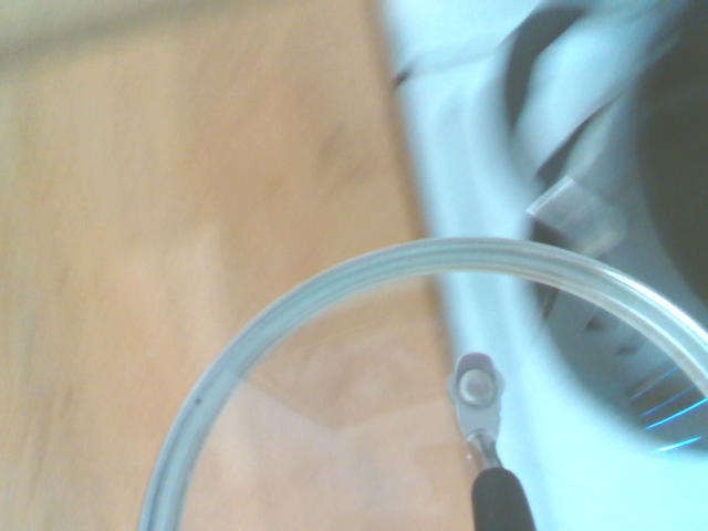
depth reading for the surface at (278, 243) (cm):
35.4
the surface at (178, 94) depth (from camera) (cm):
36.9
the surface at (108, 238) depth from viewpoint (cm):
36.2
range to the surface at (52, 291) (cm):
36.0
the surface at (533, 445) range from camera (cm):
34.3
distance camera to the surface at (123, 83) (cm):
37.2
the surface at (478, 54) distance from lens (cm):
35.4
